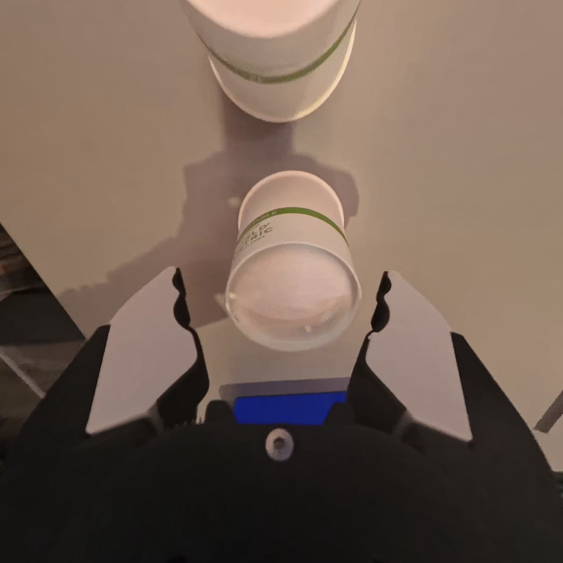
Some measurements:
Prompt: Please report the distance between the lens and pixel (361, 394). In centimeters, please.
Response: 7.2 cm

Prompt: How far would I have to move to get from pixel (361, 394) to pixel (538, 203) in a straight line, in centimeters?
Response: 23.4 cm

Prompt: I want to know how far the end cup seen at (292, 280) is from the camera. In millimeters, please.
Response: 105 mm

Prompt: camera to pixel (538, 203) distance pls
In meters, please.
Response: 0.187 m

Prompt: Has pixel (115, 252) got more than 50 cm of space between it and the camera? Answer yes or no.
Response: No

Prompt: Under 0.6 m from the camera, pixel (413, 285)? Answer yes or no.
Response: Yes

